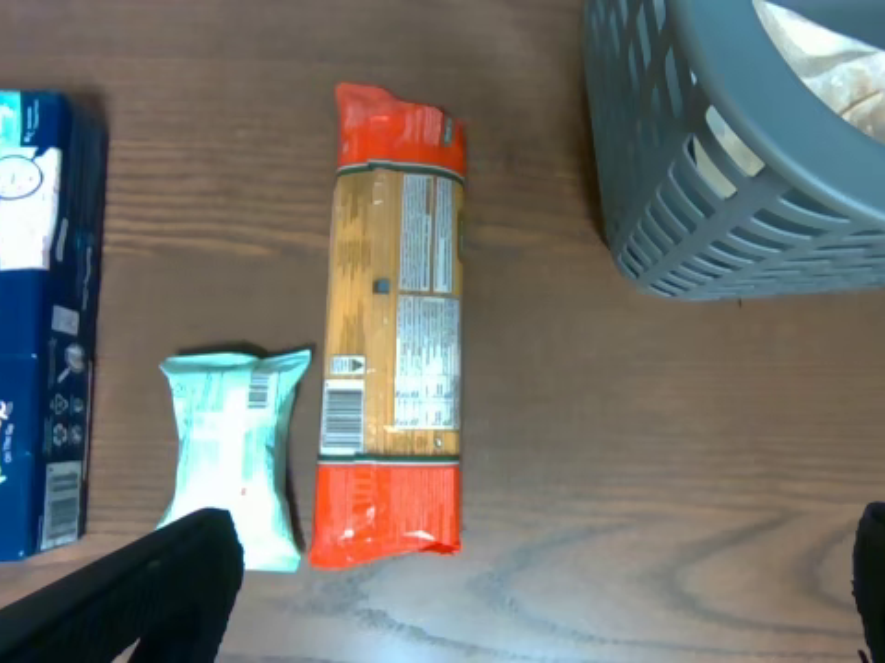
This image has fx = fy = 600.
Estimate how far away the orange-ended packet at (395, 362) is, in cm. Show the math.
Physical span: about 27.7 cm
Edges: (384, 556), (411, 104)
Span in the image = sqrt((411 - 384)^2 + (556 - 104)^2) = 453 px
Distance = focal length * physical span / span in the image = 600 * 27.7 / 453 = 36.7 cm
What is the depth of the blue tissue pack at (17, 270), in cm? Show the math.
Physical span: about 25.9 cm
Edges: (17, 93), (17, 558)
Span in the image = 558 - 93 = 465 px
Distance = focal length * physical span / span in the image = 600 * 25.9 / 465 = 33.4 cm
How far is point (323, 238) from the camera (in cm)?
39.8
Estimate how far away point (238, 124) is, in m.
0.41
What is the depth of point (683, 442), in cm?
39.8
